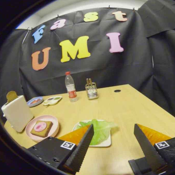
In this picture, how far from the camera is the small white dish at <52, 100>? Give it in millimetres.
That's 689 mm.

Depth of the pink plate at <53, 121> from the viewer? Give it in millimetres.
That's 366 mm.

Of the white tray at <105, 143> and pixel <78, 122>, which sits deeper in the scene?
Pixel <78, 122> is the more distant one.

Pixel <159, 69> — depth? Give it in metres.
Depth: 0.578 m.

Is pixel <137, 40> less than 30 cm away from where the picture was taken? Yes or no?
No

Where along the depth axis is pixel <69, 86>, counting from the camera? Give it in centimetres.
Depth: 58.4 cm.

